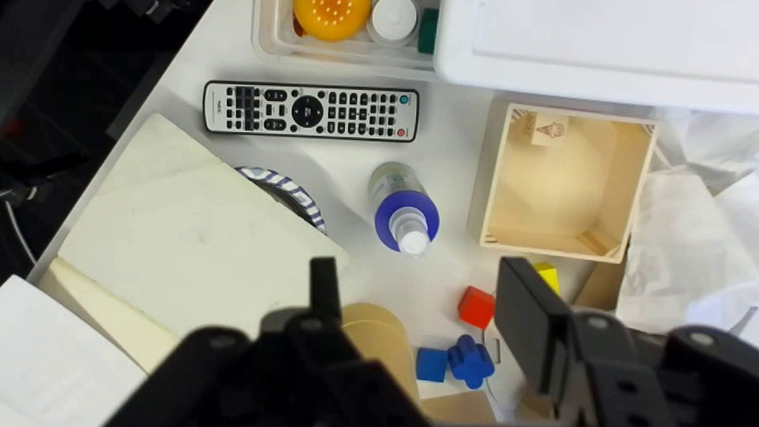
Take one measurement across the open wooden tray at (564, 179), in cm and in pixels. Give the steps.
Real size ≈ 14.1 cm
Edges: (558, 254), (577, 111)
Size in pixels = sqrt((577 - 558)^2 + (254 - 111)^2) = 144 px
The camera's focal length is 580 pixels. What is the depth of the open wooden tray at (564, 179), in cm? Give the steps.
Distance from the camera = focal length * real size / size in pixels = 580 * 14.1 / 144 = 56.8 cm
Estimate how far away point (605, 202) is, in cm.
58.3
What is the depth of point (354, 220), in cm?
60.5
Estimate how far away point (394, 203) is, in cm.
46.4
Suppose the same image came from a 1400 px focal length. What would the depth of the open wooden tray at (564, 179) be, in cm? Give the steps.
Distance from the camera = focal length * real size / size in pixels = 1400 * 14.1 / 144 = 137.1 cm
